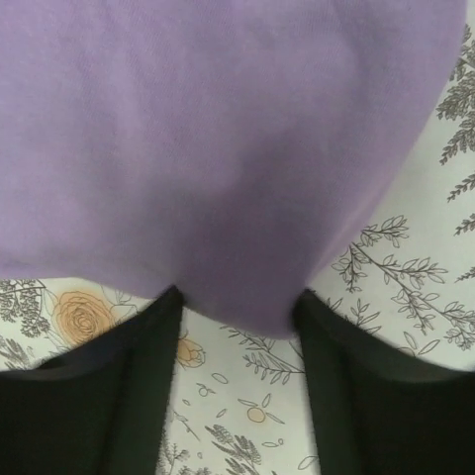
When the lavender cloth at (x=139, y=147) is dragged toward the photo's centre, which side of it trails, left or right? -> Left.
If the camera swivels sideways, in which direction, right or left, is the lavender cloth at (x=139, y=147) lost before it is ever centred? -> Right.
Someone sees this photo directly on a screen. Which half, right or left, should they look at to find the part of the floral cloth at (x=449, y=276)? -> Right.
